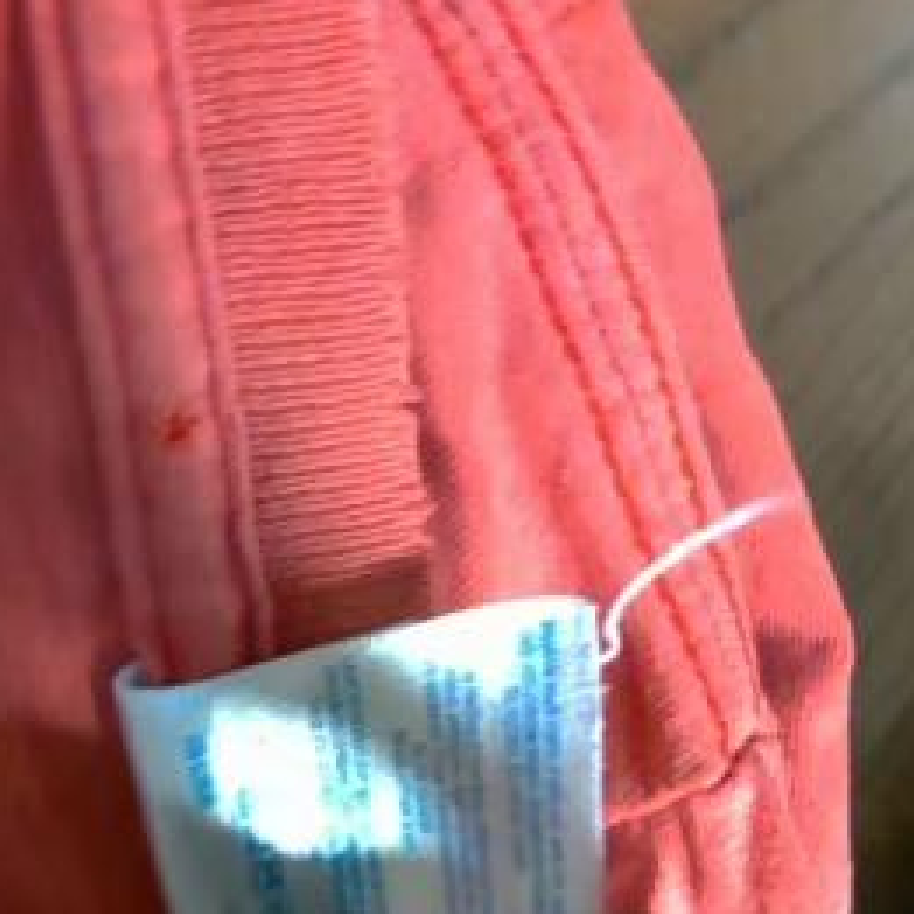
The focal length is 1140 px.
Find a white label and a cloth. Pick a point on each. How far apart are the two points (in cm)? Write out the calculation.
White label: at (369, 775), depth ~ 8.6 cm
Cloth: at (29, 309), depth ~ 7.8 cm
Offset in the image plane ~ 4.0 cm
Depth offset = 8.6 - 7.8 = 0.8 cm
Straight-line distance = sqrt(offset in the image plane**2 + depth offset**2) = sqrt(4.0**2 + 0.8**2) = 4.1 cm
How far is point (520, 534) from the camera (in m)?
0.095
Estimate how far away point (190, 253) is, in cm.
7.9
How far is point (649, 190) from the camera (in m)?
0.103
